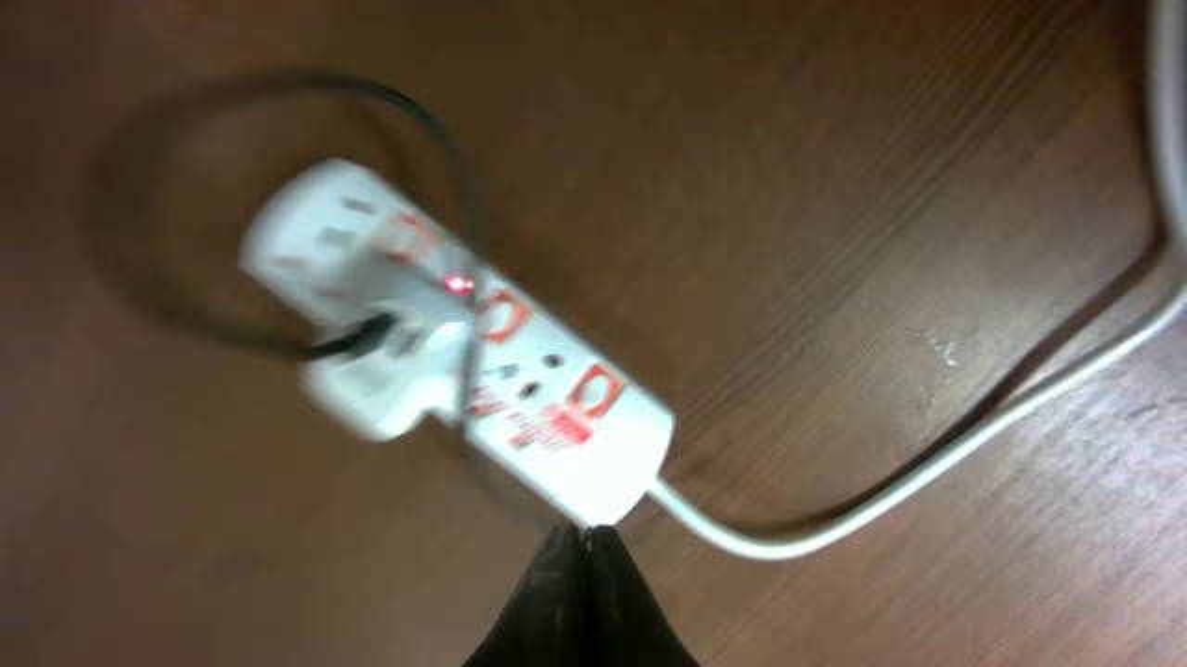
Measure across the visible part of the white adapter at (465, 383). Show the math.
Actual span ≈ 20.9 cm
Edges: (258, 218), (625, 511)
Span in the image = √((625 - 258)² + (511 - 218)²) = 470 px
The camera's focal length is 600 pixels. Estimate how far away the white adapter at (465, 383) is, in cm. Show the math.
Depth = focal length · actual span / span in the image = 600 · 20.9 / 470 = 26.7 cm
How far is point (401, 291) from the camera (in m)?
0.23
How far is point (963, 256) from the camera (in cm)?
27.5
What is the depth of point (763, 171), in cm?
27.3
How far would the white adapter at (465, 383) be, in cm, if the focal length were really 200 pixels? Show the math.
Depth = focal length · actual span / span in the image = 200 · 20.9 / 470 = 8.9 cm
